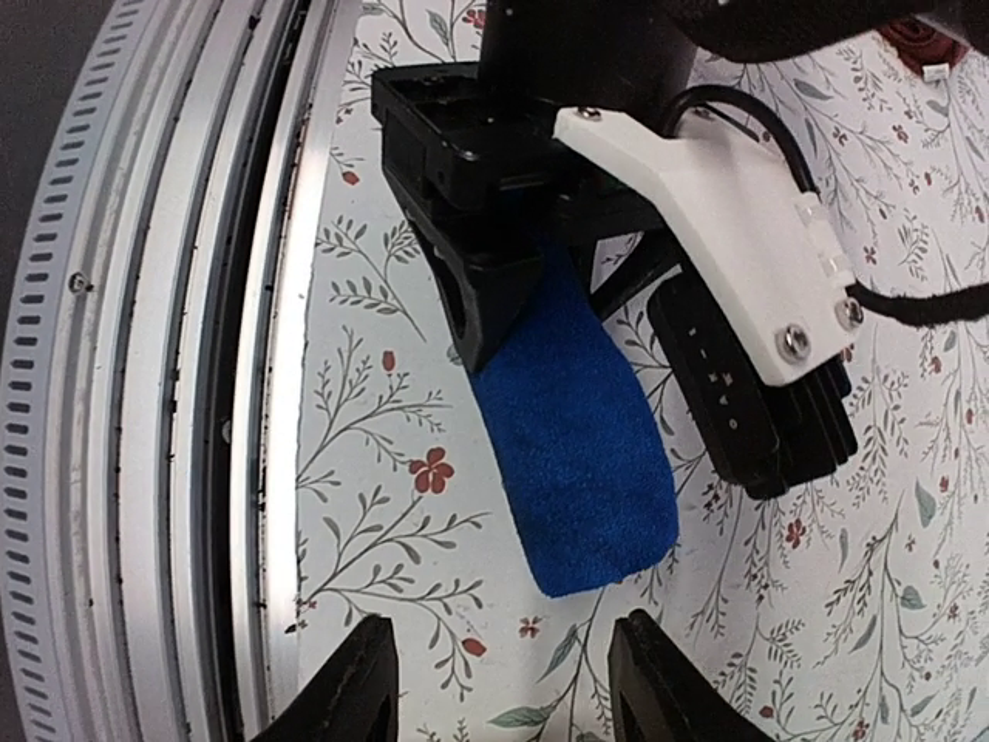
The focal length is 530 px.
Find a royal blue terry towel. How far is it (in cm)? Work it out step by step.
Position in the image: (561, 398)
Opposite edges: (493, 443), (643, 395)
Span in pixels = √((643 - 493)² + (443 - 395)²) = 157 px
Actual span ≈ 5.3 cm
Depth = focal length · actual span / span in pixels = 530 · 5.3 / 157 = 17.9 cm
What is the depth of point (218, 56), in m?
0.225
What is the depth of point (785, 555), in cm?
22.8
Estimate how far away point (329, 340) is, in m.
0.215
